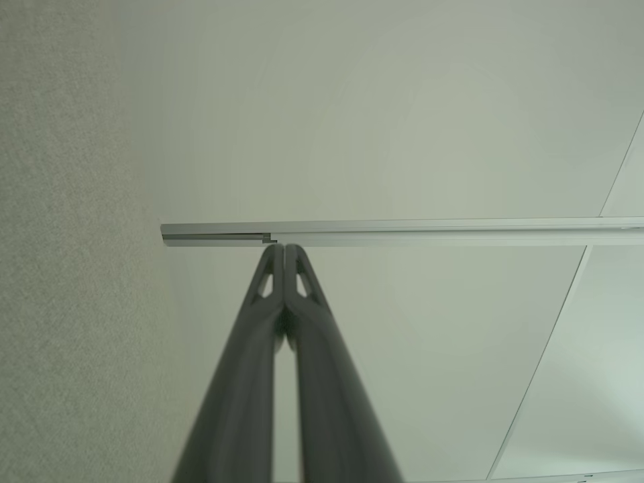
camera to the spot at column 612, row 194 distance pls
Looking through the camera, the spot at column 612, row 194 is about 81.8 cm away.

Report the depth value at the spot at column 614, row 350.
From the lens, the spot at column 614, row 350 is about 102.3 cm away.

What is the direct line distance between the spot at column 588, row 443 and the spot at column 310, row 164?
As the crow flies, the spot at column 588, row 443 to the spot at column 310, row 164 is 139.6 cm.

